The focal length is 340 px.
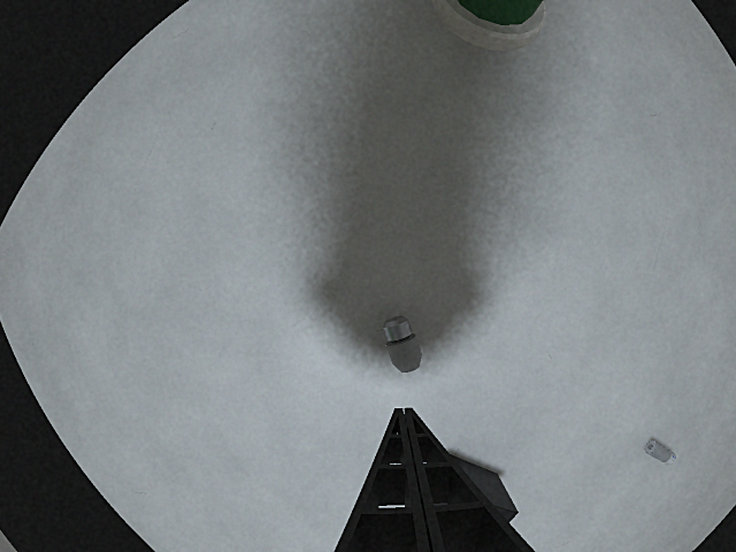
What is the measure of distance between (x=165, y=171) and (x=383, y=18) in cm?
20.1

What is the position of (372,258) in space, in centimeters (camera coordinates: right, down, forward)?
(0.3, -1.1, 22.1)

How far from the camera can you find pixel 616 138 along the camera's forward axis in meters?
0.210

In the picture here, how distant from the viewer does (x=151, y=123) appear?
0.721 ft

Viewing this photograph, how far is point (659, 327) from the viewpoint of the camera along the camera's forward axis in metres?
0.217

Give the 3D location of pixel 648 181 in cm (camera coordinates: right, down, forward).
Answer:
(23.1, -7.9, 21.0)

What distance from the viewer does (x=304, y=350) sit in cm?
22.6

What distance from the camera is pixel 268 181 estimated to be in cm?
22.0

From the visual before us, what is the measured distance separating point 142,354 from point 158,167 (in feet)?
0.482

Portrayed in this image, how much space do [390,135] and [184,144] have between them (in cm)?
15.3

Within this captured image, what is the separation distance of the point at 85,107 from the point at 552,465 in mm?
525

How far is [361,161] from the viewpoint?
217 mm

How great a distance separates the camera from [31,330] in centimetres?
23.5

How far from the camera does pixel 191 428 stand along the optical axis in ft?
0.764

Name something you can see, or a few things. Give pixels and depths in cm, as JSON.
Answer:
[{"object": "plug", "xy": [401, 344], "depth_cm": 20.4}, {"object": "battery", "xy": [660, 452], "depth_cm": 21.0}]

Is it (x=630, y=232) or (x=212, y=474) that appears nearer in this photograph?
(x=630, y=232)
